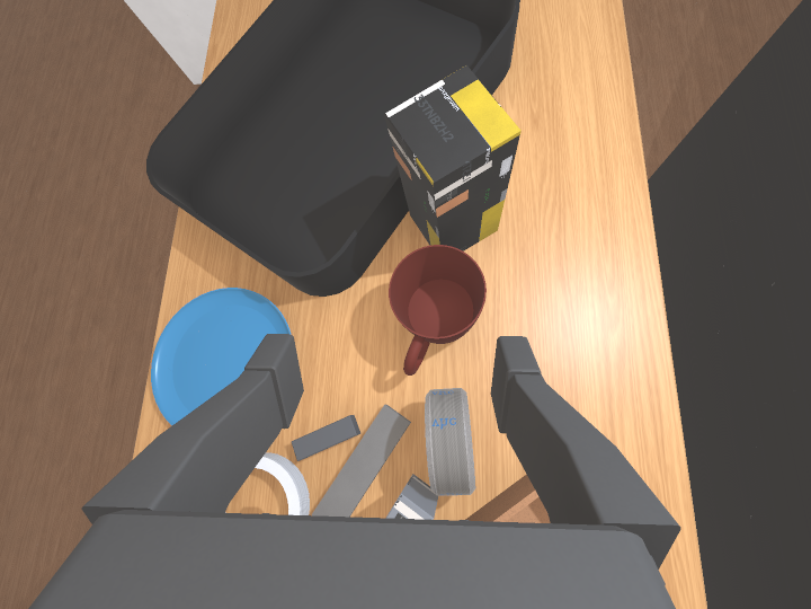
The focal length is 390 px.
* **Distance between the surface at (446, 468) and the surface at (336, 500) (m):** 0.133 m
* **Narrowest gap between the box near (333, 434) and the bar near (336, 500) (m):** 0.005 m
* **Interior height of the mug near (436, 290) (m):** 0.075 m
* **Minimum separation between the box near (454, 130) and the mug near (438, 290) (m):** 0.010 m
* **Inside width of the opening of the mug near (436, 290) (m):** 0.080 m
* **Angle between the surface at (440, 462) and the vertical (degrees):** 73°
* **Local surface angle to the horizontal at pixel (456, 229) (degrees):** 90°
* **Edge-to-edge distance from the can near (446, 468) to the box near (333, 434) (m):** 0.070 m
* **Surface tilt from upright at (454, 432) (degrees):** 78°
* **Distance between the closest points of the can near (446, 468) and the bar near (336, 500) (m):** 0.020 m
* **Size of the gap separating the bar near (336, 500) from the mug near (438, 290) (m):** 0.043 m
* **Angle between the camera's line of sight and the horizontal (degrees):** 74°
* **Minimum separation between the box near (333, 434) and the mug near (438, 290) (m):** 0.072 m
